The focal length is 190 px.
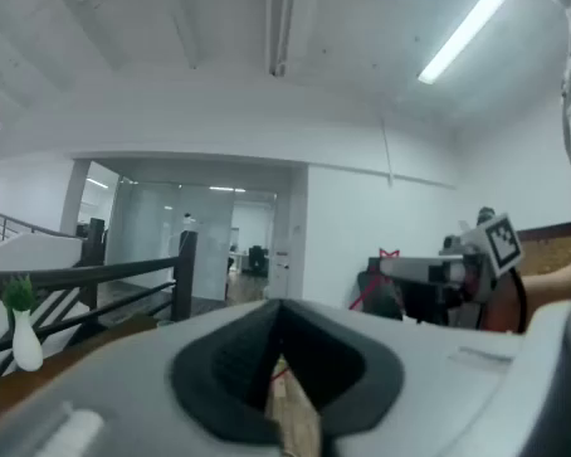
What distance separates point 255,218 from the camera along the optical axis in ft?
17.243

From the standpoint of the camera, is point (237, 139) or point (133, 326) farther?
point (237, 139)

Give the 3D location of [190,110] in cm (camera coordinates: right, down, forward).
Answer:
(-125.1, -155.3, 203.3)

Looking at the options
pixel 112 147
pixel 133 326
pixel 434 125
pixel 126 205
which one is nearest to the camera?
pixel 133 326

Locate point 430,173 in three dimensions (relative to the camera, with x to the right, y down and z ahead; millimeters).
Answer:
(2188, -771, 2401)

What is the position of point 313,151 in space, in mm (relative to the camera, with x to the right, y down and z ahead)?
(356, -934, 2191)

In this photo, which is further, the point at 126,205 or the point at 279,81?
the point at 126,205

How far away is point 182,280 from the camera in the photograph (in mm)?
1920

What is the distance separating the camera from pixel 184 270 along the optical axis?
6.373ft

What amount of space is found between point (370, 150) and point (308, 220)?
4.206ft

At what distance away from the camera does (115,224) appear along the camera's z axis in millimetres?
3425

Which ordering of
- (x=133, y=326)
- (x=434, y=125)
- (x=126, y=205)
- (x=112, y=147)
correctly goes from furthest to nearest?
(x=126, y=205)
(x=434, y=125)
(x=112, y=147)
(x=133, y=326)

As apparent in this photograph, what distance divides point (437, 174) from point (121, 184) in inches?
248.55

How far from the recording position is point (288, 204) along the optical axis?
14.017ft

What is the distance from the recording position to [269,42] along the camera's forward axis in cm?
161.7

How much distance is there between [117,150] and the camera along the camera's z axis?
187.9 cm

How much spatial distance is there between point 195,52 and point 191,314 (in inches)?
163.49

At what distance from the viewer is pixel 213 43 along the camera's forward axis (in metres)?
1.780

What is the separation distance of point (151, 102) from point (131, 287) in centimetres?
368.2

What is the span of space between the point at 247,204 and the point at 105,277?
178.61 inches

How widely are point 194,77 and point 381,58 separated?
2.620 meters

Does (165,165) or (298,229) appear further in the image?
(165,165)

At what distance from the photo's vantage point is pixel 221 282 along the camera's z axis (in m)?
4.051
